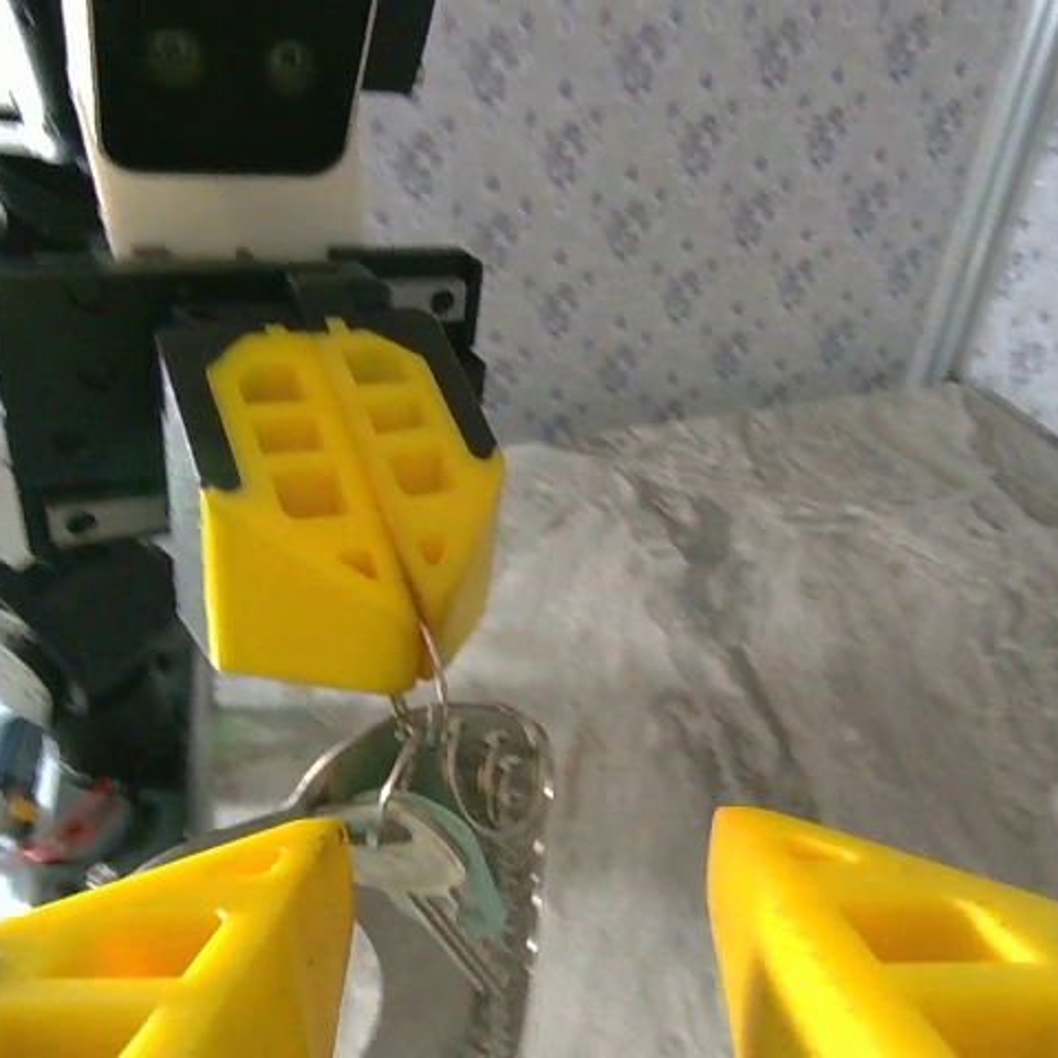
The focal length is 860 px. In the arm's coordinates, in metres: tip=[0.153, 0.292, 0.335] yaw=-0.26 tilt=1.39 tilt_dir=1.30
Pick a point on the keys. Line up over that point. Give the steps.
Keys: at (417, 856)
Going straight down, the gripper lands: below the picture
Offset right in the picture ≈ -0.017 m
Offset up in the picture ≈ 0.024 m
Picture right, in the arm's axes = (cos(yaw), sin(yaw)) = (cos(-0.26), sin(-0.26)) = (0.966, -0.257)
Picture up, in the arm's axes = (-sin(yaw), cos(yaw)) = (0.257, 0.966)
Move = offset right × picture right + offset up × picture up = -0.017 × (0.966, -0.257) + 0.024 × (0.257, 0.966) = (-0.010, 0.028) m
Target = tip + move = (0.153, 0.292) + (-0.010, 0.028) = (0.143, 0.320) m
Length of the move = √((-0.010)² + 0.028²) = 0.030 m
Lined up already (within 0.02 m)? 0.030 ≥ 0.02, so no
